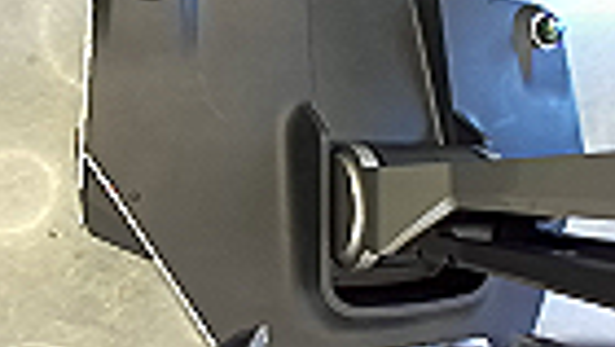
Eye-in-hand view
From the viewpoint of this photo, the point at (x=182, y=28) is 41.2 centimeters away.
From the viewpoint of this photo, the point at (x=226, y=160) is 40.4 centimeters away.
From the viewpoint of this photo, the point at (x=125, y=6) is 39.8 centimeters away.
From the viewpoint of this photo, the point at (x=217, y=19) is 42.5 centimeters away.
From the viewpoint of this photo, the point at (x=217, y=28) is 42.4 centimeters away.
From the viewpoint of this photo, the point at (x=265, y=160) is 41.4 centimeters away.
